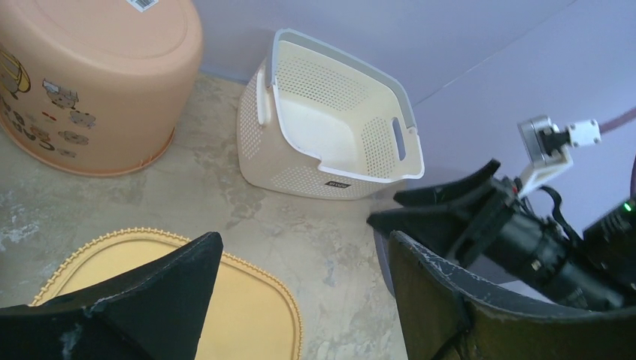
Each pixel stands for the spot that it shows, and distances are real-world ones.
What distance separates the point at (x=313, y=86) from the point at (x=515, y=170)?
0.537 m
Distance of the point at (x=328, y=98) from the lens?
0.817 m
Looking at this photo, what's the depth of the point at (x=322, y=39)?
0.698 m
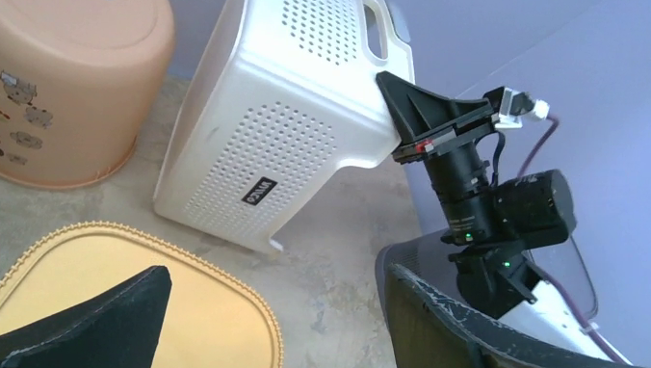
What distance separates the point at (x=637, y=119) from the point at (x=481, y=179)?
0.501 m
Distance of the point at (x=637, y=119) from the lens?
0.758 m
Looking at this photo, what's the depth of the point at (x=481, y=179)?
0.449 m
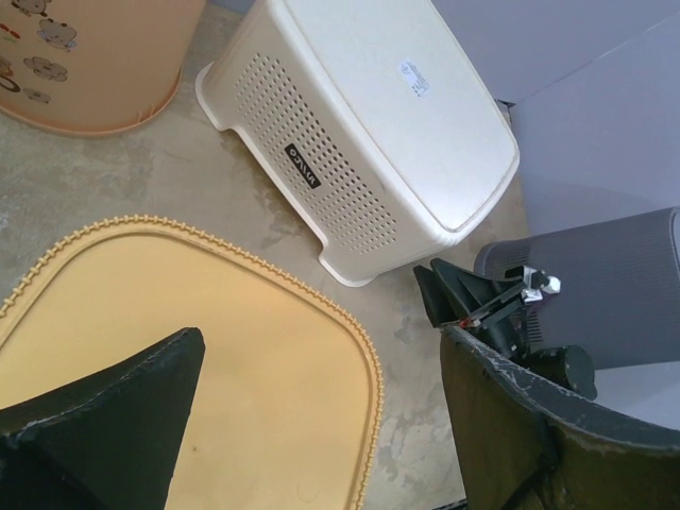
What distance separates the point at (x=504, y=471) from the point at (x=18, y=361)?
0.189 m
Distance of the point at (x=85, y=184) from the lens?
0.491 m
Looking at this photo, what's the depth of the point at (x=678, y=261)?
0.552 m
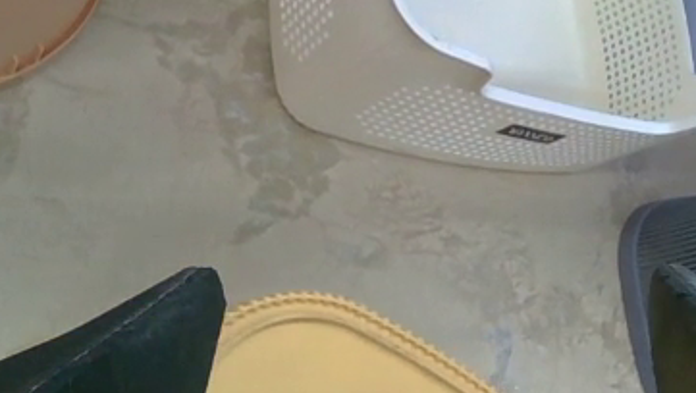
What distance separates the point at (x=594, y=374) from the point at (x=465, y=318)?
0.150 m
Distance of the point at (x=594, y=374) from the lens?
0.741 m
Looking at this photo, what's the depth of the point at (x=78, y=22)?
0.578 m
